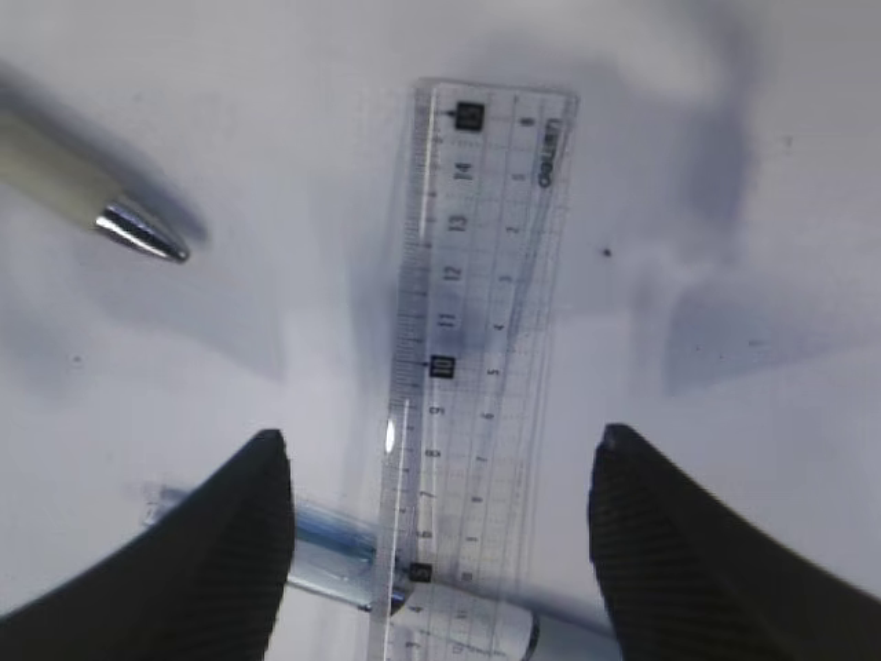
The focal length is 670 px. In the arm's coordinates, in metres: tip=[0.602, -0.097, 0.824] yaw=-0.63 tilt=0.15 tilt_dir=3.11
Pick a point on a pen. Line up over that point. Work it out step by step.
Pen: pixel (332, 558)
Where the gripper would land: (448, 367)
Error right in the picture ≈ -0.026 m
Error up in the picture ≈ -0.047 m
Picture right, in the arm's axes = (cos(yaw), sin(yaw)) = (cos(-0.63), sin(-0.63)) = (0.808, -0.589)
Picture up, in the arm's axes = (-sin(yaw), cos(yaw)) = (0.589, 0.808)
Move = error right × picture right + error up × picture up = -0.026 × (0.808, -0.589) + (-0.047) × (0.589, 0.808) = (-0.049, -0.023) m
New position = tip + move = (0.602, -0.097) + (-0.049, -0.023) = (0.553, -0.120) m
Distance to move = √((-0.049)² + (-0.023)²) = 0.054 m
Lined up to begin with (within 0.02 m)? 0.054 ≥ 0.02, so no
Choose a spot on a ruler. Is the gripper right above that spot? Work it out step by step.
Ruler: pixel (475, 332)
Where the gripper would land: (448, 367)
Error right in the picture ≈ 0.006 m
Error up in the picture ≈ 0.008 m
Picture right, in the arm's axes = (cos(yaw), sin(yaw)) = (cos(-0.63), sin(-0.63)) = (0.808, -0.589)
Picture up, in the arm's axes = (-sin(yaw), cos(yaw)) = (0.589, 0.808)
Move = error right × picture right + error up × picture up = 0.006 × (0.808, -0.589) + 0.008 × (0.589, 0.808) = (0.010, 0.003) m
New position = tip + move = (0.602, -0.097) + (0.010, 0.003) = (0.612, -0.094) m
Distance to move = √(0.010² + 0.003²) = 0.010 m
Lined up (within 0.02 m)? 0.010 < 0.02, so yes
